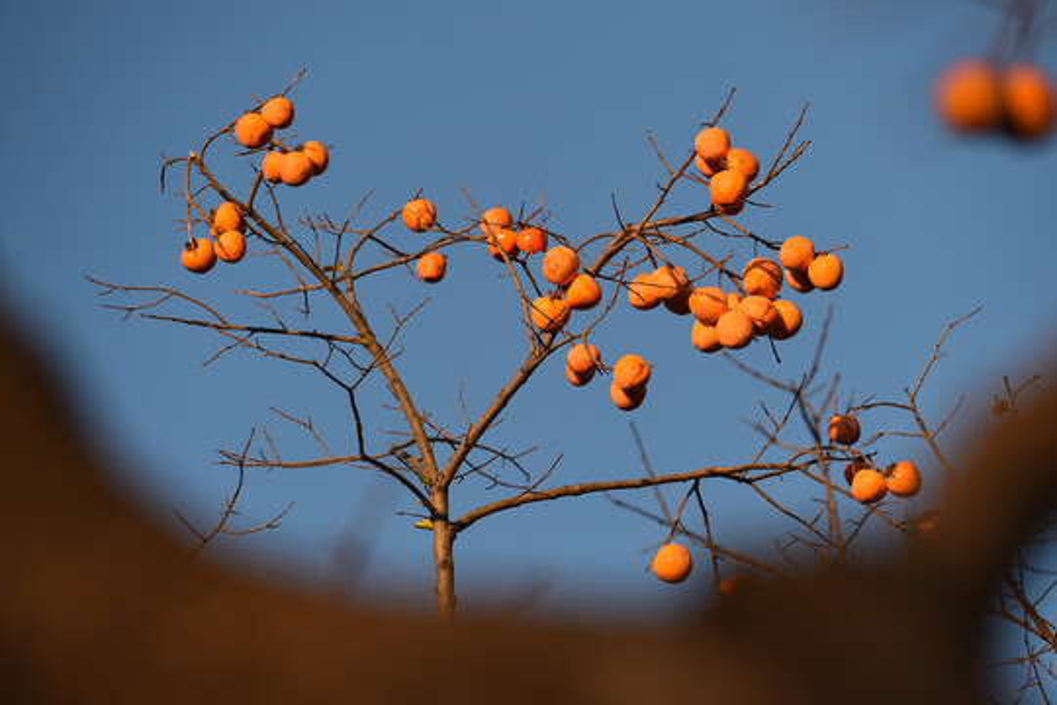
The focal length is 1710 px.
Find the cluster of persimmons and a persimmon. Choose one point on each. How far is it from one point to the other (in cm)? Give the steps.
Cluster of persimmons: pixel (271, 171), depth ≈ 306.8 cm
Persimmon: pixel (1028, 100), depth ≈ 163.5 cm
Difference in the image plane ≈ 94.4 cm
Depth difference = 306.8 − 163.5 = 143.3 cm
Distance = √(difference in the image plane² + depth difference²) = √(94.4² + 143.3²) = 171.6 cm
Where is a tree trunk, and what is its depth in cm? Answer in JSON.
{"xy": [443, 557], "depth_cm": 260.1}
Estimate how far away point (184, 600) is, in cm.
145.2
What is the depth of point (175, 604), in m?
1.449
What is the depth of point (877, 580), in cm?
152.1
